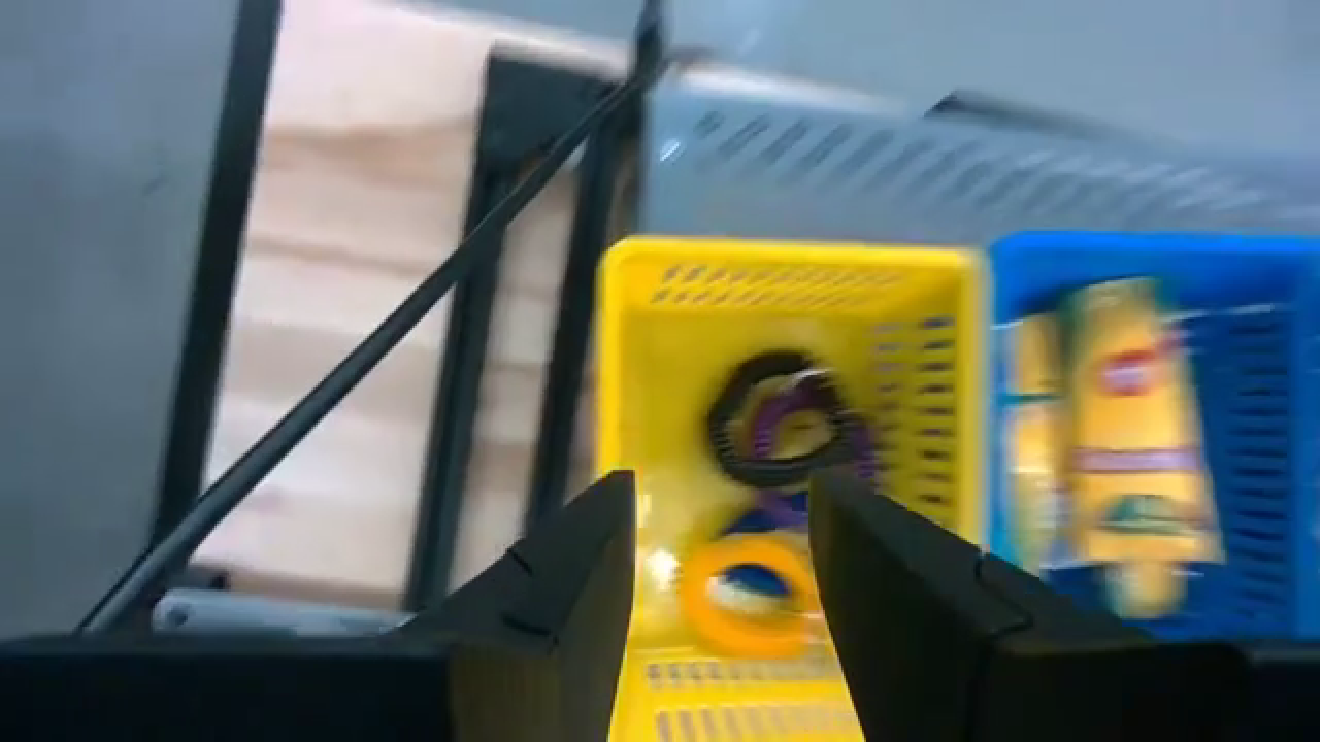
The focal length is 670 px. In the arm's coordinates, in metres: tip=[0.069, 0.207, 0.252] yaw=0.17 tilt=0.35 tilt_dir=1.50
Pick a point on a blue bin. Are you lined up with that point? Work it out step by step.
Blue bin: pixel (1230, 277)
Where the gripper would land: (662, 425)
Gap right in the picture ≈ 0.224 m
Gap up in the picture ≈ 0.057 m
Picture right, in the arm's axes = (cos(yaw), sin(yaw)) = (cos(0.17), sin(0.17)) = (0.986, 0.169)
Picture up, in the arm's axes = (-sin(yaw), cos(yaw)) = (-0.169, 0.986)
Move = gap right · picture right + gap up · picture up = 0.224 · (0.986, 0.169) + 0.057 · (-0.169, 0.986) = (0.211, 0.094) m
Goal = tip + move = (0.069, 0.207) + (0.211, 0.094) = (0.280, 0.301) m
Distance to move = √(0.211² + 0.094²) = 0.231 m
Lined up (within 0.02 m)? 0.231 ≥ 0.02, so no
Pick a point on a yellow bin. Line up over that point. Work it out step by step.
Yellow bin: pixel (712, 299)
Where the gripper would land: (662, 425)
Gap right in the picture ≈ 0.017 m
Gap up in the picture ≈ 0.046 m
Picture right, in the arm's axes = (cos(yaw), sin(yaw)) = (cos(0.17), sin(0.17)) = (0.986, 0.169)
Picture up, in the arm's axes = (-sin(yaw), cos(yaw)) = (-0.169, 0.986)
Move = gap right · picture right + gap up · picture up = 0.017 · (0.986, 0.169) + 0.046 · (-0.169, 0.986) = (0.009, 0.048) m
Goal = tip + move = (0.069, 0.207) + (0.009, 0.048) = (0.078, 0.255) m
Distance to move = √(0.009² + 0.048²) = 0.049 m
Lined up to begin with (within 0.02 m)? 0.049 ≥ 0.02, so no
